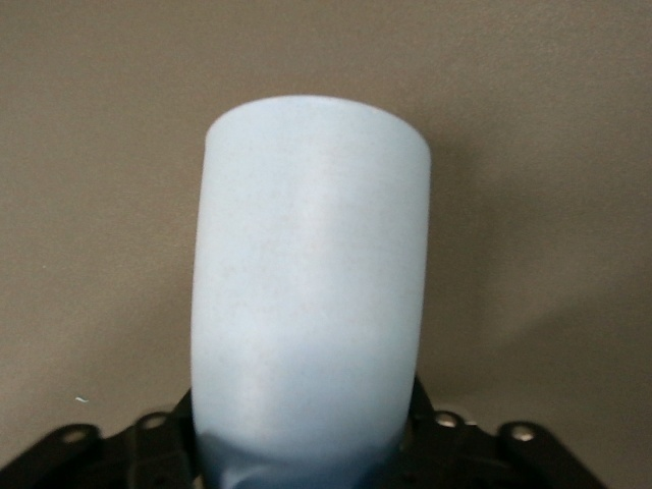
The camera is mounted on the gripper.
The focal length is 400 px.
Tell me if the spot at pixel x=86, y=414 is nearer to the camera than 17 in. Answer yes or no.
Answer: Yes.
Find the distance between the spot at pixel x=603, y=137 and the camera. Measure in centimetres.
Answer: About 14.5 cm.
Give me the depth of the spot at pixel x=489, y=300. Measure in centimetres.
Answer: Its depth is about 16.0 cm.
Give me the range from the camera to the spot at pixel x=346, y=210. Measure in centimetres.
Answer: Its depth is about 9.6 cm.
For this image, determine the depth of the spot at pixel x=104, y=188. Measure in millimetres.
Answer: About 196 mm.
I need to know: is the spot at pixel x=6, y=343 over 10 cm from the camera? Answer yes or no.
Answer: Yes.
